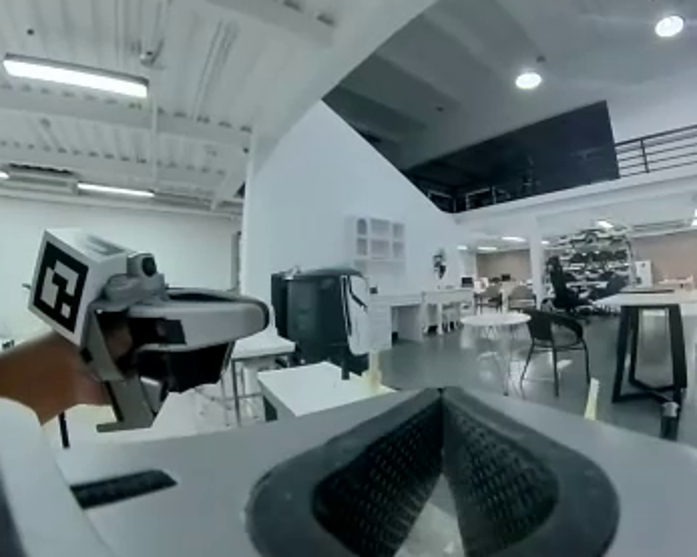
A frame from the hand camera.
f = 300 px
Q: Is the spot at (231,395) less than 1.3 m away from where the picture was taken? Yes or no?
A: No.
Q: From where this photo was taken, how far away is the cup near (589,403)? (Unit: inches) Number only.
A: 24.7
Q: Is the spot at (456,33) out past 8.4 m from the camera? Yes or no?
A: No.
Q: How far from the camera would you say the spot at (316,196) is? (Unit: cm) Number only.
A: 416.9
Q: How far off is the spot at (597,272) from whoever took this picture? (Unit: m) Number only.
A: 5.032
